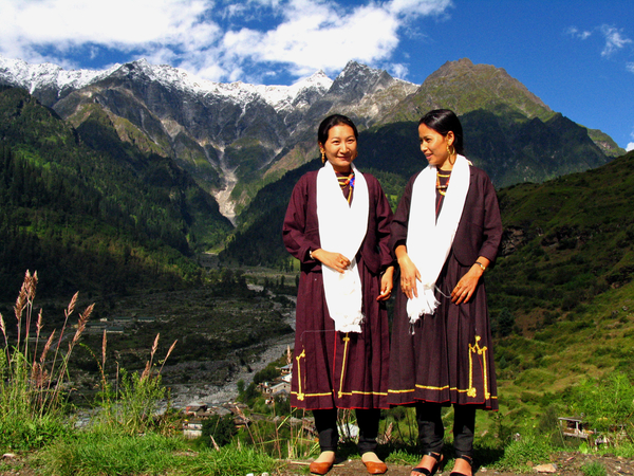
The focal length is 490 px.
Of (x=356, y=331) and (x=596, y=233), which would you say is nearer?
(x=356, y=331)

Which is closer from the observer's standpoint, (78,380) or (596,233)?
(78,380)

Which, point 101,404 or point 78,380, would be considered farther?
point 78,380

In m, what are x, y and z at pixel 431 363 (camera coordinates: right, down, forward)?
(0.94, 1.03, 4.05)

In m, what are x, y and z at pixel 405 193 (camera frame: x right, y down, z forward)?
(0.84, -0.43, 4.66)

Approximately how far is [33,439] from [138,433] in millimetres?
1016

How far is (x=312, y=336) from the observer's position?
4.45 metres

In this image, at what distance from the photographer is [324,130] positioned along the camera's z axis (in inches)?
186

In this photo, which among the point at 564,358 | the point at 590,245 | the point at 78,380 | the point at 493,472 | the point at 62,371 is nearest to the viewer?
the point at 493,472

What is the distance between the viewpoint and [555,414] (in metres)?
23.8

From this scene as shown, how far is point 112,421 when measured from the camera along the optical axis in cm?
512

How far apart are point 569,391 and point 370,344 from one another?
33.3 meters

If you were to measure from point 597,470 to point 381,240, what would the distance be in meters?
2.55

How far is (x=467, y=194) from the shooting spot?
4.30 m

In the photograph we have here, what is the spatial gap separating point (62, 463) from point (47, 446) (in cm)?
63

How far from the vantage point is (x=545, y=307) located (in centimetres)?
6056

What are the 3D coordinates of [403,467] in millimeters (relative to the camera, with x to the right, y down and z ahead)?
(745, 1979, 4250)

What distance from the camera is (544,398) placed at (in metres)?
33.2

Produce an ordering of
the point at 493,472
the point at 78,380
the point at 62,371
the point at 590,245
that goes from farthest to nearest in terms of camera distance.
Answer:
1. the point at 590,245
2. the point at 78,380
3. the point at 62,371
4. the point at 493,472

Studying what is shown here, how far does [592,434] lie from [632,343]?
35.7 meters

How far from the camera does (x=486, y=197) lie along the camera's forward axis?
4355 millimetres

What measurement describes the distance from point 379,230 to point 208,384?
54.3m

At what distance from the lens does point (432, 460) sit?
3998 millimetres
